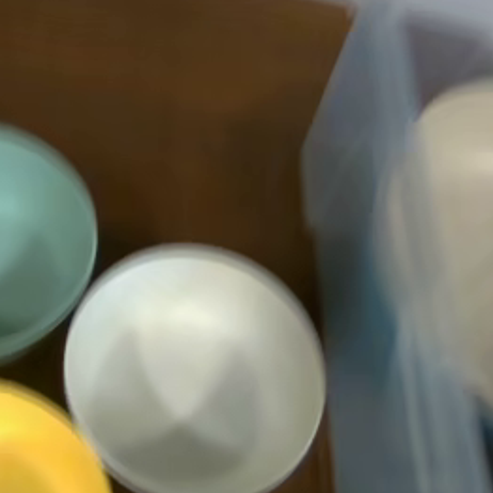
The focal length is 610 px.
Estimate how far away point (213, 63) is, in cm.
42.7
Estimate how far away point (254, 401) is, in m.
0.323
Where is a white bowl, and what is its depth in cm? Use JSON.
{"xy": [194, 369], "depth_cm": 32.4}
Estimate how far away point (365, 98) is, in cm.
29.5
